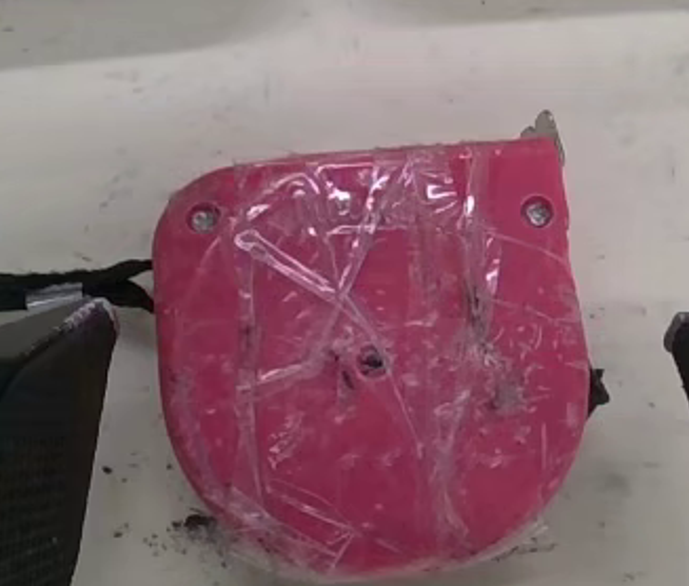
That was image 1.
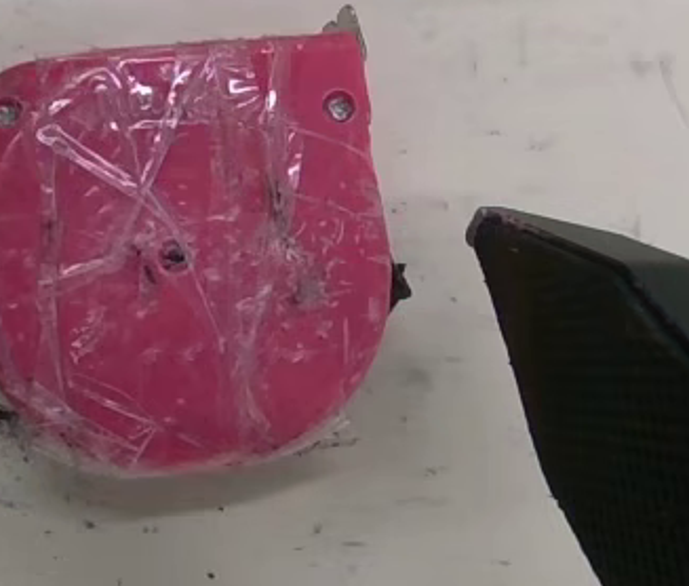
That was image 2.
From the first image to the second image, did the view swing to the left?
No
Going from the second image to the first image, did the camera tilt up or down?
Up
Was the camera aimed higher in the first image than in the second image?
Yes
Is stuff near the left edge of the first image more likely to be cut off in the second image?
Yes
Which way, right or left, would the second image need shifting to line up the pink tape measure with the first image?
Right
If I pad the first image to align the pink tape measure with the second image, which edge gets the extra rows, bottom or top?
Bottom
